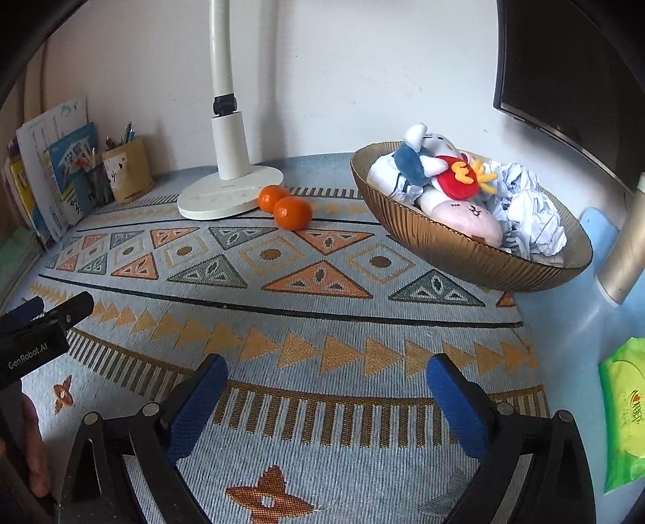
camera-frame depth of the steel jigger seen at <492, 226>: I don't see any steel jigger in this image.
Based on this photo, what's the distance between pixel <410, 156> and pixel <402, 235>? Pixel <410, 156> and pixel <402, 235> are 6.0 cm apart.
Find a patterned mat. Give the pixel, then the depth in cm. <306, 322>, 17.3 cm
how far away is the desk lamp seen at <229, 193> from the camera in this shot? Along the camera's viewing axis, the desk lamp seen at <229, 193> is 29.4 cm out.
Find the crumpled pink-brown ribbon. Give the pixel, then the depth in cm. This image doesn't seem to have a crumpled pink-brown ribbon in it.
